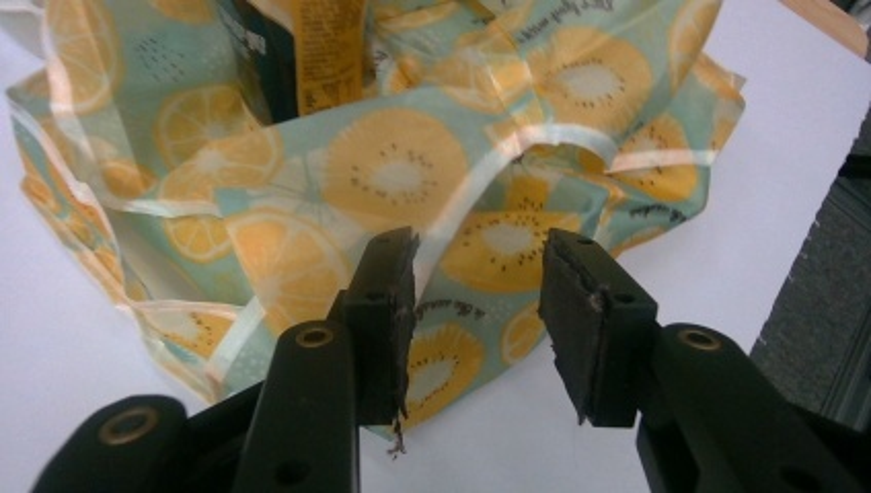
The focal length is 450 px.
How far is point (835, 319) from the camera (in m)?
0.992
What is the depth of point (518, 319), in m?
0.171
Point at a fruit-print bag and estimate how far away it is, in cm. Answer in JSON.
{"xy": [545, 118], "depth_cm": 15.2}
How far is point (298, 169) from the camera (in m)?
0.151
